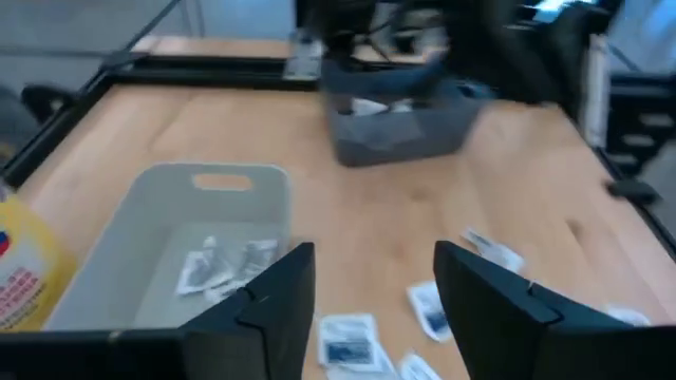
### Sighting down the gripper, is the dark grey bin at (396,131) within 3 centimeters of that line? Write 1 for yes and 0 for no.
0

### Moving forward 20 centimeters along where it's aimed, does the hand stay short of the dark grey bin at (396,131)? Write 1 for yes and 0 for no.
1

